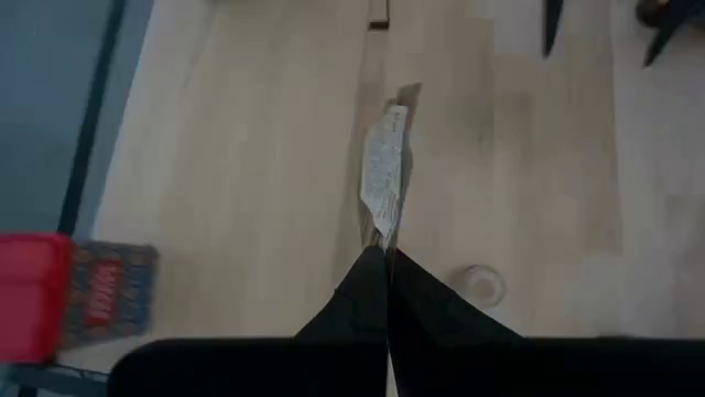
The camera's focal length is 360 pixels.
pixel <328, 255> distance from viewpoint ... 24.3 cm.
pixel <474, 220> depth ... 37.5 cm.
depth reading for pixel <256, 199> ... 25.7 cm.
